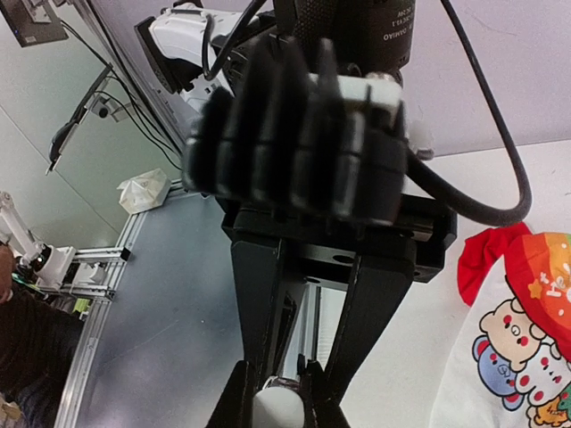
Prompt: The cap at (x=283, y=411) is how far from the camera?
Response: Depth: 7.2cm.

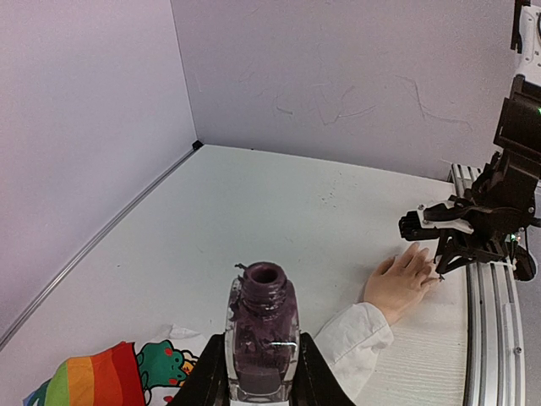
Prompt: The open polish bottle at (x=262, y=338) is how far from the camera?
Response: Depth: 7.3cm.

